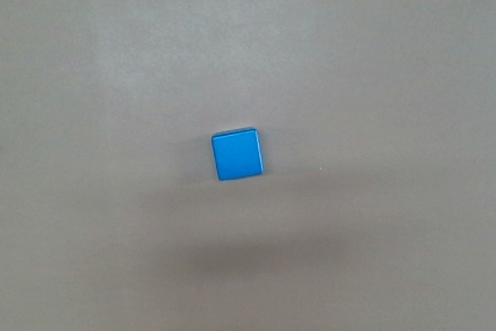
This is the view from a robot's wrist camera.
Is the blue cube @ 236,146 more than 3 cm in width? Yes
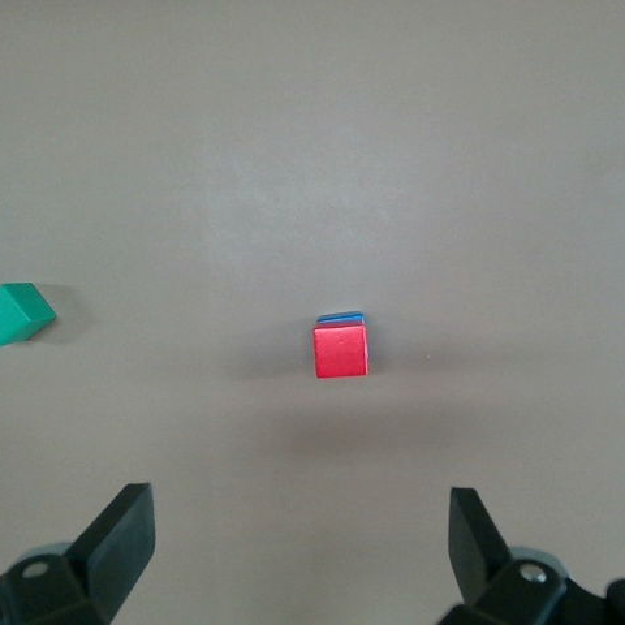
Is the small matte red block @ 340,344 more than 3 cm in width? Yes
